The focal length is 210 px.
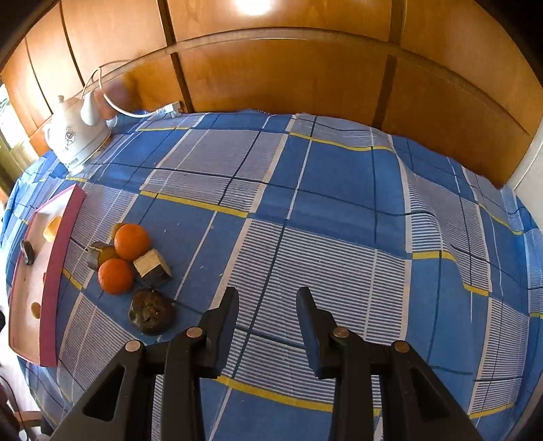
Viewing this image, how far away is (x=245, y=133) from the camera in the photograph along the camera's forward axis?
0.295 meters

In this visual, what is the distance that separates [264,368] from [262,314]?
1.83 inches

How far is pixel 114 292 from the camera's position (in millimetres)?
159

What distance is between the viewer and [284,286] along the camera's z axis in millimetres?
179

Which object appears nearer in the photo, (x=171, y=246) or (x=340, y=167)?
(x=171, y=246)

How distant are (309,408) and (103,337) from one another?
0.212 meters

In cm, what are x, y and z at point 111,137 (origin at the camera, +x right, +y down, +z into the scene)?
(-38.5, -24.7, 36.6)

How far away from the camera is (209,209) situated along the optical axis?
227 millimetres

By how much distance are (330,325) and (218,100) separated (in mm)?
435

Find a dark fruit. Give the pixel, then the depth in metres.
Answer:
(152, 315), 0.148 metres

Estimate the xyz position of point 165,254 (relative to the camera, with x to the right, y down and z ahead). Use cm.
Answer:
(-10.9, 1.9, 20.3)

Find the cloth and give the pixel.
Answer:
(339, 221)

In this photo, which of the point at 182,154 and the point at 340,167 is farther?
the point at 182,154

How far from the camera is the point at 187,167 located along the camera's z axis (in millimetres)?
268

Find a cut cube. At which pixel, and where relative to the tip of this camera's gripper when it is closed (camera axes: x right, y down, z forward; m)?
(152, 268), offset (-0.103, -0.009, 0.035)

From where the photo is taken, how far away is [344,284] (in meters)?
0.175

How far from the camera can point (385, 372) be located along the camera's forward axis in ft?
0.198

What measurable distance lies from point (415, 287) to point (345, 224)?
0.100 metres

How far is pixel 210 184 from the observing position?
24.6cm

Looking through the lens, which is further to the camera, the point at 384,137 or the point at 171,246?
the point at 384,137
